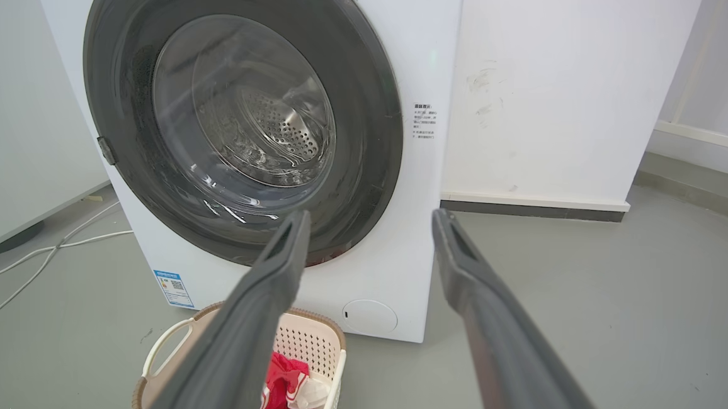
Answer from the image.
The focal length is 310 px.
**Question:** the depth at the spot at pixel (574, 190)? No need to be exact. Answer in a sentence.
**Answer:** The z-distance from the camera to the spot at pixel (574, 190) is 41 inches.

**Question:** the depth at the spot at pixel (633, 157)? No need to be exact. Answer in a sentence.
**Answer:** The z-distance from the camera to the spot at pixel (633, 157) is 38 inches.

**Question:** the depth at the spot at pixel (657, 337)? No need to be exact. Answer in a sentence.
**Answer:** The z-distance from the camera to the spot at pixel (657, 337) is 27 inches.

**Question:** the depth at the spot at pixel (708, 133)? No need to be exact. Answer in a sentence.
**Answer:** The z-distance from the camera to the spot at pixel (708, 133) is 48 inches.

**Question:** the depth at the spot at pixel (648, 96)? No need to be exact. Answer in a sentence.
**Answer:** The z-distance from the camera to the spot at pixel (648, 96) is 34 inches.

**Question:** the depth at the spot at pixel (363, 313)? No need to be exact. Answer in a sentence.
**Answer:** The z-distance from the camera to the spot at pixel (363, 313) is 25 inches.

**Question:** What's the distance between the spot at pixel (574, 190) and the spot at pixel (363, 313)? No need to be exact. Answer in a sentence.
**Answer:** The direct distance between the spot at pixel (574, 190) and the spot at pixel (363, 313) works out to 33 inches.

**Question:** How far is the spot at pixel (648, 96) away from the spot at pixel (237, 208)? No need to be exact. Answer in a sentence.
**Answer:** The distance separating the spot at pixel (648, 96) and the spot at pixel (237, 208) is roughly 45 inches.

